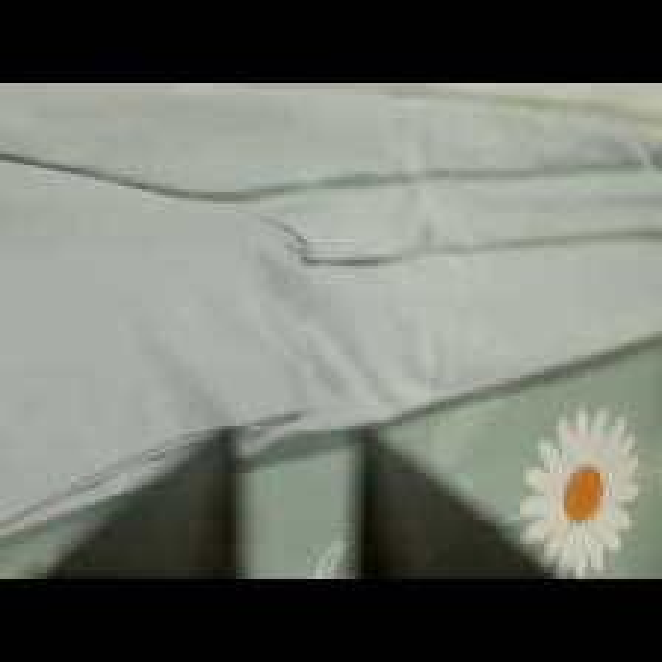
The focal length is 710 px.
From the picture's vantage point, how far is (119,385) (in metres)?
0.307

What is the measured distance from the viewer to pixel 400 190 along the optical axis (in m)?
0.374

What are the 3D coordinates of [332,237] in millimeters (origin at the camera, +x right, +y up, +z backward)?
(12, 52, -355)

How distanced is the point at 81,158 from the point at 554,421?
328mm

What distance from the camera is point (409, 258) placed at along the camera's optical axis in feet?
1.255

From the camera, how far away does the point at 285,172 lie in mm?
337

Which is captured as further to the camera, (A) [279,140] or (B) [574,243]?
(B) [574,243]

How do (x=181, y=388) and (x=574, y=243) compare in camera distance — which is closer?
(x=181, y=388)

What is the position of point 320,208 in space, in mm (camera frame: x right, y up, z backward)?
(6, 66, -350)

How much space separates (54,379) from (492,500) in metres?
0.273

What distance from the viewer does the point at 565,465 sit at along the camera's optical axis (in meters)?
0.468

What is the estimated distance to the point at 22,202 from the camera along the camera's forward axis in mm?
279

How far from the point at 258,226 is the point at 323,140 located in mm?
55

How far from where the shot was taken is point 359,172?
359 mm

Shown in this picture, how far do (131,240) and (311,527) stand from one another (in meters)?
0.172

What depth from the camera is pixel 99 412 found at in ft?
0.996

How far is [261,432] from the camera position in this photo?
0.346 metres

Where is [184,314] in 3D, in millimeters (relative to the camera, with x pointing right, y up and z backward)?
(-56, 12, -319)

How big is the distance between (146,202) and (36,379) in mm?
87

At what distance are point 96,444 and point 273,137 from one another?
16.1cm
